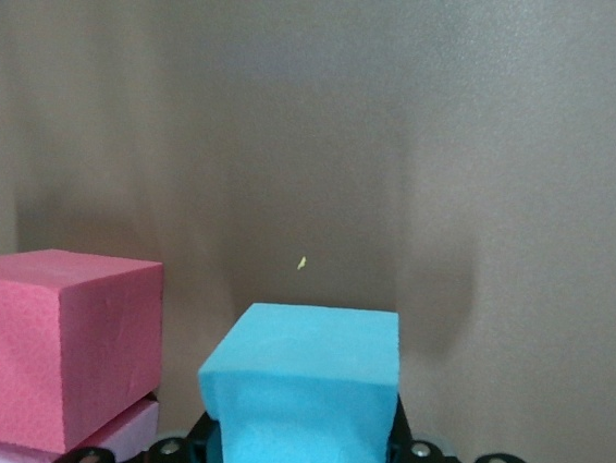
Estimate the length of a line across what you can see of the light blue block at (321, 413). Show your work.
True size ≈ 5.8 cm
Edges: (209, 413), (394, 413)
Size in the image = 394 - 209 = 185 px
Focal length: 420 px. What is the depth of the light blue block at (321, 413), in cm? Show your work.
Depth = focal length × true size / size in the image = 420 × 5.8 / 185 = 13.2 cm
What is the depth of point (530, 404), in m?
0.173
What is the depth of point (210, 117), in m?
0.177
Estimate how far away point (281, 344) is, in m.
0.139
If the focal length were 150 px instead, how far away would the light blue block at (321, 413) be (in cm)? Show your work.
Depth = focal length × true size / size in the image = 150 × 5.8 / 185 = 4.7 cm
